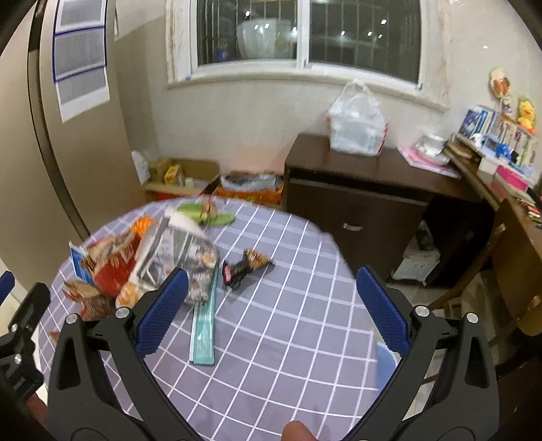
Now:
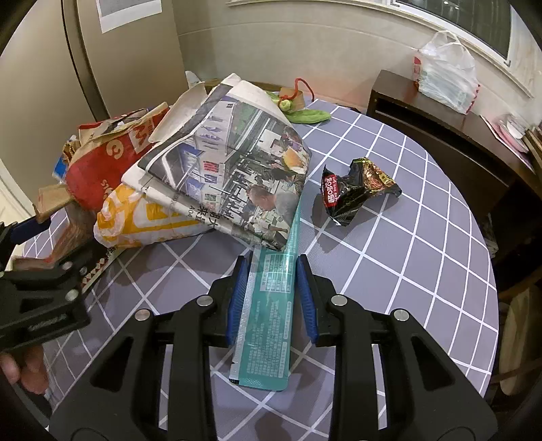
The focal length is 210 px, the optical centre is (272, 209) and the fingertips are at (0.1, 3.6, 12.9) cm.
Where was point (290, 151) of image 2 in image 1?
[206, 255]
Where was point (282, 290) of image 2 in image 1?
[209, 323]
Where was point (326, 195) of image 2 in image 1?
[225, 276]
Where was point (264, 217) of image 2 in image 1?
[195, 292]
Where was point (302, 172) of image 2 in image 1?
[213, 266]
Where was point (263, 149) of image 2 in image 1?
[191, 256]
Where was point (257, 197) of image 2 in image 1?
[191, 283]
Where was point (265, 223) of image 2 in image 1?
[195, 294]
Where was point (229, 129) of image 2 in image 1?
[173, 247]
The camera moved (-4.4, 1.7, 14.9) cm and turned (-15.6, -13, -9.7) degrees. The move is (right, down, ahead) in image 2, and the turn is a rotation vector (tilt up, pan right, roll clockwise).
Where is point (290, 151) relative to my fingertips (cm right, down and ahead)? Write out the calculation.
In image 1: (206, 255)
Lens distortion: too large to triangulate
Depth: about 15.3 cm
Right of the camera = (x - centre x) * depth / focal length = (290 - 272) * 15.3 / 210 = 1.3 cm
Down from the camera = (y - centre y) * depth / focal length = (151 - 209) * 15.3 / 210 = -4.2 cm
Offset = (right, down, depth) - fingertips = (1.3, -4.2, 15.3) - (0.1, 3.6, 12.9) = (1.2, -7.8, 2.4) cm
Is that point where the fingertips would close? no
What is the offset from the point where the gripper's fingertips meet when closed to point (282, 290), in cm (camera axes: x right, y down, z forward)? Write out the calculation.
In image 1: (209, 323)
Lens distortion: too large to triangulate
Depth: about 11.0 cm
Right of the camera: about 0.6 cm
Down from the camera: about 4.5 cm
Offset = (right, down, depth) - fingertips = (0.6, 4.5, 11.0) - (0.1, 3.6, 12.9) = (0.5, 0.9, -1.9) cm
Is that point where the fingertips would close? yes
